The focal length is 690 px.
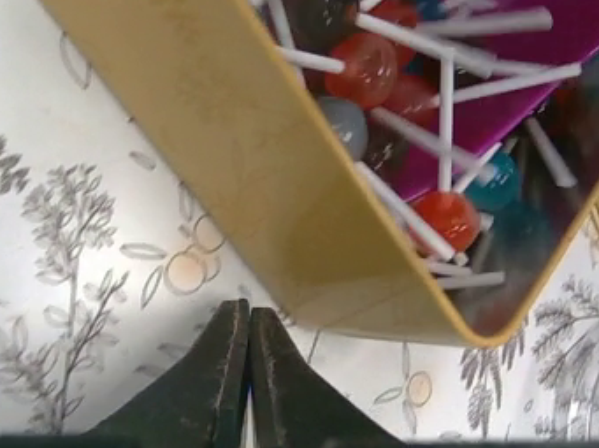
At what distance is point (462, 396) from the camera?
7.76 inches

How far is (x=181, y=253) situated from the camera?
14.6cm

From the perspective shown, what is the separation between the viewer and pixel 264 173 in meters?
0.125

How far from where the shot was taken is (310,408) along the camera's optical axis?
88mm

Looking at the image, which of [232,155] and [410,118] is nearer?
[232,155]

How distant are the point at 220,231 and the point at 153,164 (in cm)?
2.1

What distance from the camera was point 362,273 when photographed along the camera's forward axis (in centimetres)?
12.8

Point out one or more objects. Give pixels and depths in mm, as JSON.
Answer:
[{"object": "tray wall", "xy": [216, 74], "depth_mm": 114}]

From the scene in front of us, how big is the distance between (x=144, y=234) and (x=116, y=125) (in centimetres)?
2.3

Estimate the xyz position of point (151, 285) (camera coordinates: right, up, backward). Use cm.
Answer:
(-3.1, -1.3, -14.1)

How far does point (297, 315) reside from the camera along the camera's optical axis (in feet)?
0.517

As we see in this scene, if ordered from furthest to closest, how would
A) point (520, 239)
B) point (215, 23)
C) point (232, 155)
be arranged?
point (520, 239) → point (232, 155) → point (215, 23)

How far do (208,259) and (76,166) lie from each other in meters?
0.035

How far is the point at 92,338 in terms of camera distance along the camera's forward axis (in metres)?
0.133

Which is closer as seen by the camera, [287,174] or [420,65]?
[287,174]

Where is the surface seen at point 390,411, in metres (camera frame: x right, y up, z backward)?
(0.024, -0.049, -0.180)

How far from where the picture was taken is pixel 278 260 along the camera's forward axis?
0.474ft
